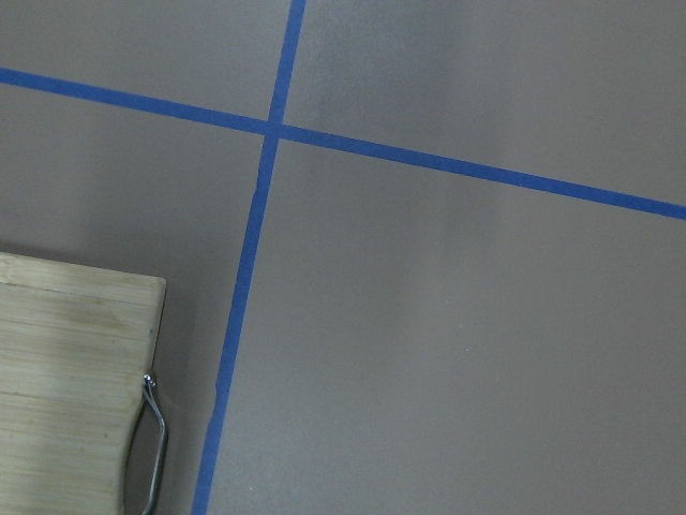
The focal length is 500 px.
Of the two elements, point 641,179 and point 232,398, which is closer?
point 232,398

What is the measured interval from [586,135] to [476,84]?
0.298 ft

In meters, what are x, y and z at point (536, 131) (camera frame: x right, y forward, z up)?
(0.141, 0.364, 0.091)

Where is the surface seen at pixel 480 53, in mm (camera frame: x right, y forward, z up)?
(100, 363, 148)

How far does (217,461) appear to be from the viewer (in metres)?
0.334

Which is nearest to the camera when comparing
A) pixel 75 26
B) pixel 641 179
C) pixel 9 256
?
pixel 9 256

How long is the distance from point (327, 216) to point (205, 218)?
0.084 metres

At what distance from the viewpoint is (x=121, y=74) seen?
1.116ft

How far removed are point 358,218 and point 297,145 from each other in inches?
2.63

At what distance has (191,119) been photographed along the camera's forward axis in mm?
343

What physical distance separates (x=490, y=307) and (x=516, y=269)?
1.31 inches

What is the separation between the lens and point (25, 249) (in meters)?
0.330

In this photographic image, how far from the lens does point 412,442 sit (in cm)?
34.6

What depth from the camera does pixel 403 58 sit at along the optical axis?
0.358 meters

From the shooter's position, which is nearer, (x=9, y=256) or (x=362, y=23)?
(x=9, y=256)

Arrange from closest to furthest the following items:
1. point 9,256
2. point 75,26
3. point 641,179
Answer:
point 9,256
point 75,26
point 641,179

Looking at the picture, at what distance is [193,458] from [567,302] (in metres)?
0.284

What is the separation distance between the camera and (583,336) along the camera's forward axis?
360mm

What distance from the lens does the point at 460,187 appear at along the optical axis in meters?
0.357

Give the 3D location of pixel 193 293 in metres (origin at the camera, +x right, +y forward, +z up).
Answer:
(-0.103, 0.338, -0.026)

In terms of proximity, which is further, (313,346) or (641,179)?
(641,179)

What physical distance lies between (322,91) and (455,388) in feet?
0.756

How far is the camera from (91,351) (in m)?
0.314
